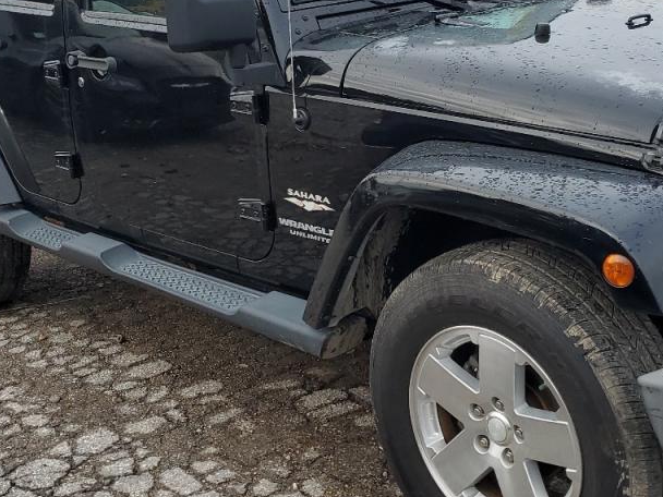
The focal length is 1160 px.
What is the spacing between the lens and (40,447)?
4041 mm

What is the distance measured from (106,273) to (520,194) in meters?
1.99

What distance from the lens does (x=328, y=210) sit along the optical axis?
11.1ft

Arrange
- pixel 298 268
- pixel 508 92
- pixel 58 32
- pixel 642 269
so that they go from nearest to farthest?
pixel 642 269 < pixel 508 92 < pixel 298 268 < pixel 58 32

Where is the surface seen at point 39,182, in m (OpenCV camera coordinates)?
(-1.15, -0.26, 4.65)

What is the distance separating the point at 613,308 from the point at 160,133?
6.01ft

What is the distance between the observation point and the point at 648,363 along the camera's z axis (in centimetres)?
256

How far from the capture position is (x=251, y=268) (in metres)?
3.76

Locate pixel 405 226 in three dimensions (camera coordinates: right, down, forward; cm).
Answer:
(20, -6, 313)

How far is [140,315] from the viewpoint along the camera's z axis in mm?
5189

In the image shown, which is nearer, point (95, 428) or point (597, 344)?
point (597, 344)

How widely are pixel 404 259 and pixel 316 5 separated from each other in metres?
0.85

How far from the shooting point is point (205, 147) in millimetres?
3738

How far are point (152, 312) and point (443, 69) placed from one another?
2520 mm

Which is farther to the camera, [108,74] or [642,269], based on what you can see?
[108,74]

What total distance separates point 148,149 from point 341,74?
97cm

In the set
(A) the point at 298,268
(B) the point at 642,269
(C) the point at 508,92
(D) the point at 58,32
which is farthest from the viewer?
(D) the point at 58,32

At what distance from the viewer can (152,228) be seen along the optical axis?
163 inches

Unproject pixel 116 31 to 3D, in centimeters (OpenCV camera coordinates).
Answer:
(-74, -75, 399)

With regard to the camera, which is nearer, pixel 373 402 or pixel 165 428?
pixel 373 402

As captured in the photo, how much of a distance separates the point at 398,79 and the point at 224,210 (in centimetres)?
89

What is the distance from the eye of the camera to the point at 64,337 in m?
5.02

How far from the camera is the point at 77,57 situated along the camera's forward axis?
163 inches
